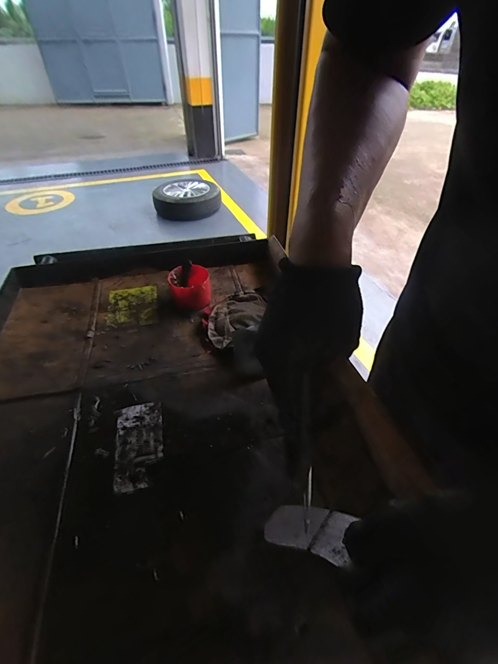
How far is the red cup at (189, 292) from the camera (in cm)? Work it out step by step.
Endpoints: (192, 264), (192, 311)
Real size ≈ 7.9 cm
Size in pixels = 311 − 264 = 47 px
Focal length ≈ 320 px
Distance = focal length × real size / size in pixels = 320 × 7.9 / 47 = 53.8 cm
